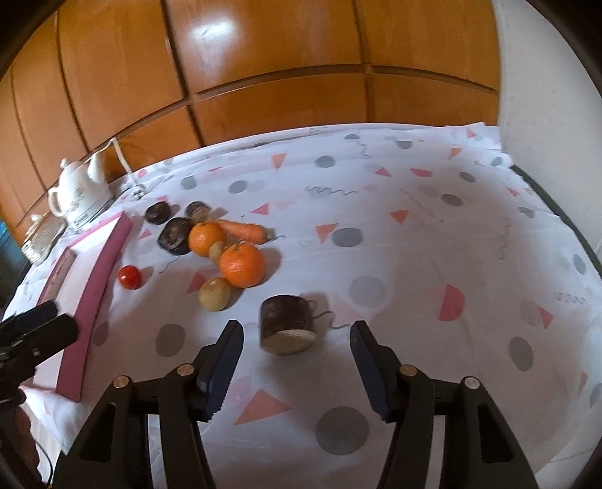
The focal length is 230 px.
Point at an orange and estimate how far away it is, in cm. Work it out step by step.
Location: (241, 262)
Endpoints: (226, 248), (259, 281)
Span in pixels = √((259 - 226)² + (281 - 248)²) = 47 px
Physical span ≈ 4.0 cm
Distance = focal length · physical span / span in pixels = 230 · 4.0 / 47 = 19.6 cm
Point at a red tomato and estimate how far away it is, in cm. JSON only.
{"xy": [128, 275], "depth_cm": 20.6}
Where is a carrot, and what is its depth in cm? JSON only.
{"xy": [254, 233], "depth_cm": 22.9}
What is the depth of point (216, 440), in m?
0.107
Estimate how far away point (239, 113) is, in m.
0.418
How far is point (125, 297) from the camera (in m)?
0.207
